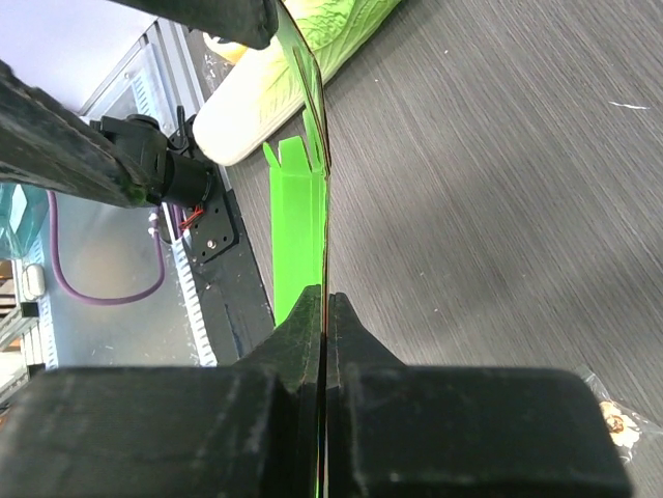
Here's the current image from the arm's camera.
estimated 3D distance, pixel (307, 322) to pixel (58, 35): 72 centimetres
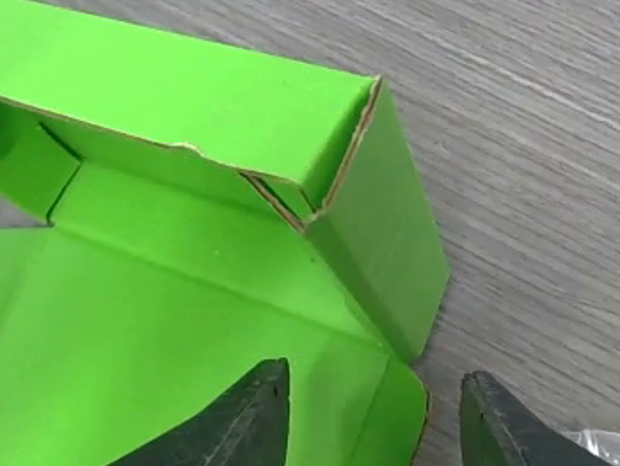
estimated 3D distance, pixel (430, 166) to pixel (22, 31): 11 centimetres
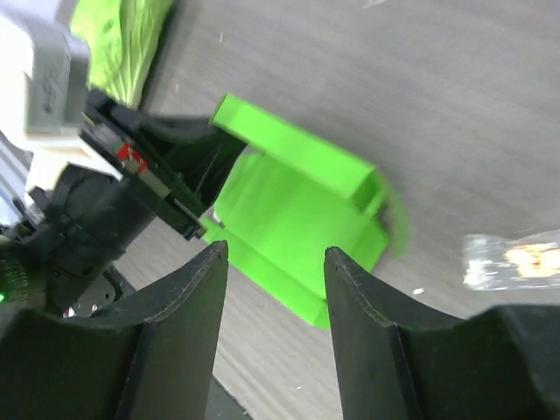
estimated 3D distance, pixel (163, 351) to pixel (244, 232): 25 centimetres
